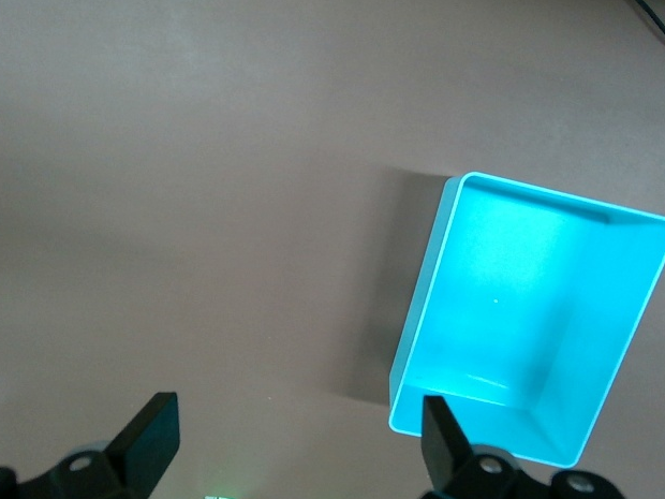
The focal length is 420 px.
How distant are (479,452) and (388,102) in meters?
0.469

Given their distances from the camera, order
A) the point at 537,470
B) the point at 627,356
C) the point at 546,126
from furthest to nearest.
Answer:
the point at 537,470, the point at 627,356, the point at 546,126

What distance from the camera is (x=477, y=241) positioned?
54.9cm

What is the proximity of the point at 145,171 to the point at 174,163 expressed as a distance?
0.041 meters

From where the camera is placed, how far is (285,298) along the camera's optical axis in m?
0.577

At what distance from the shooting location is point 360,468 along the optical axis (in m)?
0.636

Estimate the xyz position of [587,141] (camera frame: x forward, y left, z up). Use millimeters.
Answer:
(519, -320, 136)

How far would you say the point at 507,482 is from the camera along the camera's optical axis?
3.84 inches

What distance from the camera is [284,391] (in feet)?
2.002

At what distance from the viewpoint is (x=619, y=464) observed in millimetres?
620

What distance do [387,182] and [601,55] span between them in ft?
0.968

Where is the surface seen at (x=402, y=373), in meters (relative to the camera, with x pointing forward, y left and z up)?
(0.496, -0.084, -0.149)

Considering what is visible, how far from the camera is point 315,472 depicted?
64.0 centimetres

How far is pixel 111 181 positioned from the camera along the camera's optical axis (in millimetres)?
548

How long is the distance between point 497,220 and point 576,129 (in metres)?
0.146

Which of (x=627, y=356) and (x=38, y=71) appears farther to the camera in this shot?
(x=627, y=356)

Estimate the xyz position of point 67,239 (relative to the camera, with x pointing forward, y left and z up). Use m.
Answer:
(0.568, 0.367, 0.013)

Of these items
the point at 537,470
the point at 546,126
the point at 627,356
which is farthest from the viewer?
the point at 537,470

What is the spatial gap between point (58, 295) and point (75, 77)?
29.8 cm

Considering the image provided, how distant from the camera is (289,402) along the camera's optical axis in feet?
2.015

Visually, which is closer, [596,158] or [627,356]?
[596,158]

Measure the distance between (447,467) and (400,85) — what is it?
0.479 m

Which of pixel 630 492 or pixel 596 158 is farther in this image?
pixel 630 492
